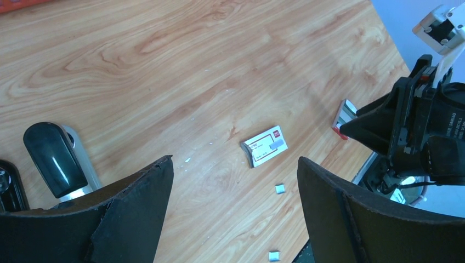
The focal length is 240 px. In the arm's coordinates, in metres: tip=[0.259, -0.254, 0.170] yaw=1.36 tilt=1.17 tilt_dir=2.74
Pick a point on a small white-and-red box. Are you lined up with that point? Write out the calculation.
Small white-and-red box: at (264, 146)
Spot straight below the gripper: (179, 175)
Gap right in the image ~ 0.116 m
Gap up in the image ~ 0.046 m
Image right, in the arm's axes = (cos(yaw), sin(yaw)) = (cos(1.36), sin(1.36)) = (0.209, 0.978)
Image up, in the arm's axes = (-sin(yaw), cos(yaw)) = (-0.978, 0.209)
Move = gap right * image right + gap up * image up = 0.116 * (0.209, 0.978) + 0.046 * (-0.978, 0.209) = (-0.021, 0.123) m
Target = tip + move = (0.259, -0.254) + (-0.021, 0.123) = (0.238, -0.131) m
Distance to move = sqrt((-0.021)**2 + 0.123**2) = 0.125 m
Lined up (within 0.02 m)? 0.125 >= 0.02, so no
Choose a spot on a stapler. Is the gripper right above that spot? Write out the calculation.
Stapler: at (55, 161)
Spot straight below the gripper: (179, 175)
Gap right in the image ~ -0.116 m
Gap up in the image ~ 0.005 m
Image right, in the arm's axes = (cos(yaw), sin(yaw)) = (cos(1.36), sin(1.36)) = (0.209, 0.978)
Image up, in the arm's axes = (-sin(yaw), cos(yaw)) = (-0.978, 0.209)
Move = gap right * image right + gap up * image up = -0.116 * (0.209, 0.978) + 0.005 * (-0.978, 0.209) = (-0.029, -0.112) m
Target = tip + move = (0.259, -0.254) + (-0.029, -0.112) = (0.230, -0.366) m
Distance to move = sqrt((-0.029)**2 + (-0.112)**2) = 0.116 m
Lined up (within 0.02 m)? 0.116 >= 0.02, so no
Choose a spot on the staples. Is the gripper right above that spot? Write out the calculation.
Staples: at (279, 189)
Spot straight below the gripper: (179, 175)
Gap right in the image ~ 0.150 m
Gap up in the image ~ -0.014 m
Image right, in the arm's axes = (cos(yaw), sin(yaw)) = (cos(1.36), sin(1.36)) = (0.209, 0.978)
Image up, in the arm's axes = (-sin(yaw), cos(yaw)) = (-0.978, 0.209)
Move = gap right * image right + gap up * image up = 0.150 * (0.209, 0.978) + (-0.014) * (-0.978, 0.209) = (0.045, 0.144) m
Target = tip + move = (0.259, -0.254) + (0.045, 0.144) = (0.304, -0.110) m
Distance to move = sqrt(0.045**2 + 0.144**2) = 0.151 m
Lined up (within 0.02 m)? 0.151 >= 0.02, so no
